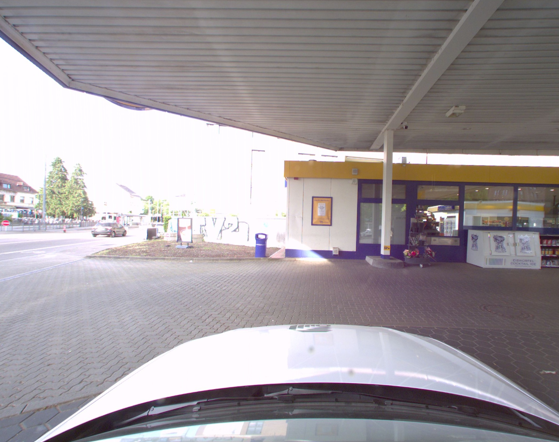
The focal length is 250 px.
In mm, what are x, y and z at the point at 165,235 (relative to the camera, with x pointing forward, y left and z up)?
(20343, 8527, -1147)

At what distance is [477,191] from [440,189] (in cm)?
241

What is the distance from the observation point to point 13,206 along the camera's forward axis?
74267mm

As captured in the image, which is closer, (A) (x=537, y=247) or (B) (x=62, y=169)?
(A) (x=537, y=247)

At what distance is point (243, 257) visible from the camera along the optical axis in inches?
380

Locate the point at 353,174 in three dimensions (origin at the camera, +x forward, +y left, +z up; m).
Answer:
(8.92, -2.69, 1.64)

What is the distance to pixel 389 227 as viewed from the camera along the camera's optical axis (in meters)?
8.01

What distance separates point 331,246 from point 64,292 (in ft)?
24.3

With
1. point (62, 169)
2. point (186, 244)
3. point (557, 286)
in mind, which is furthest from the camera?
point (62, 169)

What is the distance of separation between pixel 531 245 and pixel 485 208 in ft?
20.0

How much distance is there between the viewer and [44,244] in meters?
18.7

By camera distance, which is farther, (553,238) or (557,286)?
(553,238)

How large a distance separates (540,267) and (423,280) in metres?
4.89

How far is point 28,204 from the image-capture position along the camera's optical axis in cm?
7778

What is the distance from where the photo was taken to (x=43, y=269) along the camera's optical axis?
9.78m

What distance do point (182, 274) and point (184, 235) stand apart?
6.30m

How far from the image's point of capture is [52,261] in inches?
464

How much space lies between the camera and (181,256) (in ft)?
34.5

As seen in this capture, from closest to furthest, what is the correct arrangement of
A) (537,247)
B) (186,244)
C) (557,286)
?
1. (557,286)
2. (537,247)
3. (186,244)

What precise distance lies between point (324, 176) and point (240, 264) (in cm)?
428

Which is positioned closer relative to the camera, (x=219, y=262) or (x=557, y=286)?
(x=557, y=286)

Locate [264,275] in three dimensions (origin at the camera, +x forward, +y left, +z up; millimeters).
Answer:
(7033, 386, -1488)

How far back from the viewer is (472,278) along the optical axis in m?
6.20
